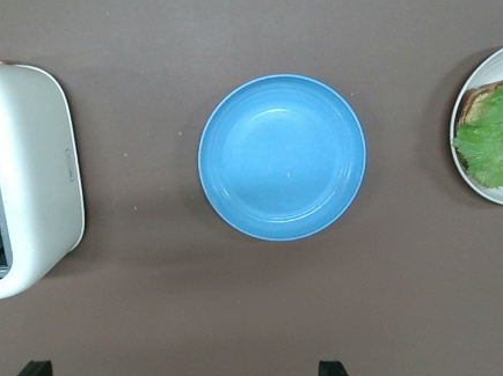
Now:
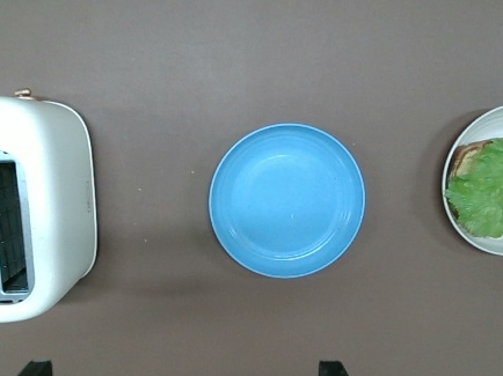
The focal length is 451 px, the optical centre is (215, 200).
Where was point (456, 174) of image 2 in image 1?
[465, 120]
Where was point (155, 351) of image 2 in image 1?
[154, 320]
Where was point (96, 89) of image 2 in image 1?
[71, 49]
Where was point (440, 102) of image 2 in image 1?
[447, 42]
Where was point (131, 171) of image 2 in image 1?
[115, 136]
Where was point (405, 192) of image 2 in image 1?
[409, 143]
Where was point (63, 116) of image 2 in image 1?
[32, 79]
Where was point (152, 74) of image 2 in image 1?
[129, 28]
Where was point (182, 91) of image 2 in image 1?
[163, 46]
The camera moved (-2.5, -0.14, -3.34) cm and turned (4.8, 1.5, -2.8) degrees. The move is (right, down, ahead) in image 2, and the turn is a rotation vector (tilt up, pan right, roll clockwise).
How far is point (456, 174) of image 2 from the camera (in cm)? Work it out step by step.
In image 1: (465, 120)
Lens distortion: small
Corrected for the turn = (465, 120) rotated by (-4.8, -1.5, 2.8) degrees = (450, 171)
Shift in x = 450 − 456 = -6 px, too small to triangulate
Depth by eye ≈ 57.0 cm
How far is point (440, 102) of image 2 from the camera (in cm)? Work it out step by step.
In image 1: (447, 42)
Lens distortion: small
Corrected for the turn = (447, 42) rotated by (-4.8, -1.5, 2.8) degrees = (433, 96)
Shift in x = 433 − 440 = -7 px, too small to triangulate
Depth by eye ≈ 57.9 cm
